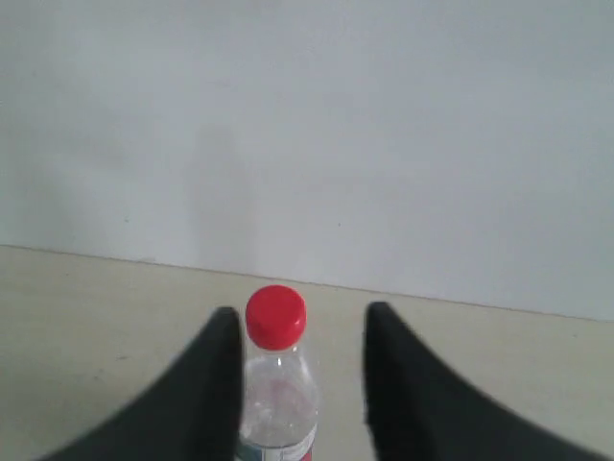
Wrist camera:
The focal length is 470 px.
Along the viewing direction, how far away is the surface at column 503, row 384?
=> about 47.1 cm
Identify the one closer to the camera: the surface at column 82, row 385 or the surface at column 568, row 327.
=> the surface at column 82, row 385
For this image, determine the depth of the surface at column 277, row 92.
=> about 34.8 cm
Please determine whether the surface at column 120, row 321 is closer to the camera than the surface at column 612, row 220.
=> no
